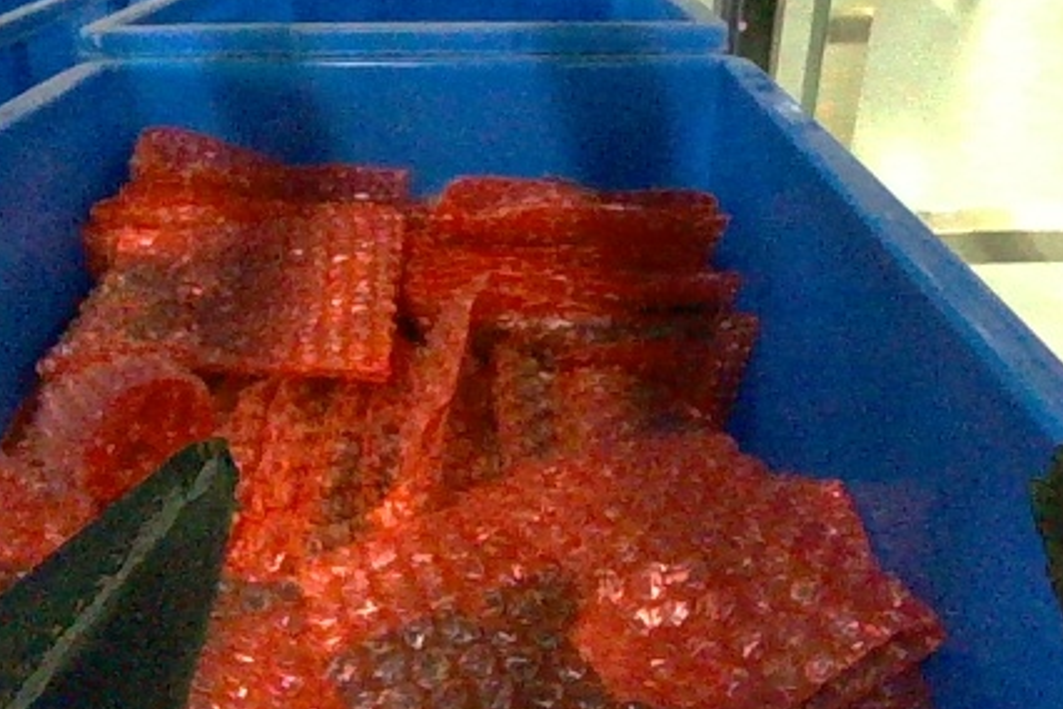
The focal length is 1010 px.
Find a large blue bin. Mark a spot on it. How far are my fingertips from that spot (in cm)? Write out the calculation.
Where the fingertips would meet: pixel (624, 471), depth: about 10.1 cm
Large blue bin: pixel (303, 3), depth: about 94.7 cm
Ahead = object depth - fingertip depth = 94.7 - 10.1 = 84.6 cm
Right of the fingertips: about -22.9 cm
Down from the fingertips: about -25.1 cm
Total distance = sqrt(ahead^2 + right^2 + down^2) = sqrt(84.6^2 + (-22.9)^2 + (-25.1)^2) = 91.2 cm
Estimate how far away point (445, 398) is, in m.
0.347
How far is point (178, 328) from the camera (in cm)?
39.7
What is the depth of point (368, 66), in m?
0.517
